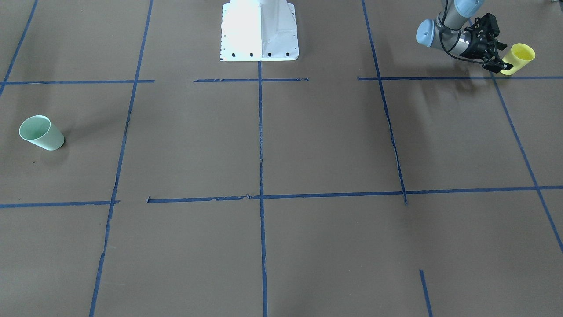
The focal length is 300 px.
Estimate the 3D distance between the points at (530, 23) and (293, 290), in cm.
134.0
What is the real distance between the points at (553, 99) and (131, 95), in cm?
138.6
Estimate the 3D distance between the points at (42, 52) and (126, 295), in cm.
85.1
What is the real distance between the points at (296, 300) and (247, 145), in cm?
44.0
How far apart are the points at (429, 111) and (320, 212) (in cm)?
50.0
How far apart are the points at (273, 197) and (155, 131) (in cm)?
40.3
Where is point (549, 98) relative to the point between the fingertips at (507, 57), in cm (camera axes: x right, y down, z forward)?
15.1, 13.3, 1.3
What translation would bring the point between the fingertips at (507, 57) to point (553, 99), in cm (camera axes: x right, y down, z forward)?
16.5, 13.6, 1.3
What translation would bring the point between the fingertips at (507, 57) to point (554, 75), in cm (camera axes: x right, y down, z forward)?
21.2, 4.1, 6.3
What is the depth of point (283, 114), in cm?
95.0
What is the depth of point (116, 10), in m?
1.095
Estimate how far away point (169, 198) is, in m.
0.819
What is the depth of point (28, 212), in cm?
78.9
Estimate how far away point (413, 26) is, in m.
1.129
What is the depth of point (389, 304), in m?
0.738
